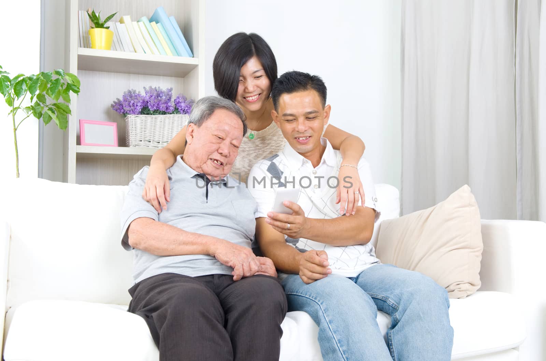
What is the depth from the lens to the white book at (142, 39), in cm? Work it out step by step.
Edges: (133, 21), (148, 54)
Physical size across the line of sight ≈ 19.7 cm
Size in pixels = sqrt((148 - 133)^2 + (54 - 21)^2) = 36 px
Focal length ≈ 480 px
Depth = focal length * physical size / size in pixels = 480 * 19.7 / 36 = 262.7 cm
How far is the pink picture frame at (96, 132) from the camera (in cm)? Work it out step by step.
Edges: (79, 132), (117, 133)
Physical size across the line of sight ≈ 20.0 cm
Size in pixels = sqrt((117 - 79)^2 + (133 - 132)^2) = 38 px
Depth = focal length * physical size / size in pixels = 480 * 20.0 / 38 = 252.6 cm
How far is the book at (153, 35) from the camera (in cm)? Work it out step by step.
Edges: (140, 18), (166, 54)
Physical size across the line of sight ≈ 24.5 cm
Size in pixels = sqrt((166 - 140)^2 + (54 - 18)^2) = 44 px
Depth = focal length * physical size / size in pixels = 480 * 24.5 / 44 = 267.3 cm
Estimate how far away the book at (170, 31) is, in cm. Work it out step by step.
Edges: (157, 7), (186, 57)
Physical size across the line of sight ≈ 31.7 cm
Size in pixels = sqrt((186 - 157)^2 + (57 - 7)^2) = 58 px
Depth = focal length * physical size / size in pixels = 480 * 31.7 / 58 = 262.3 cm
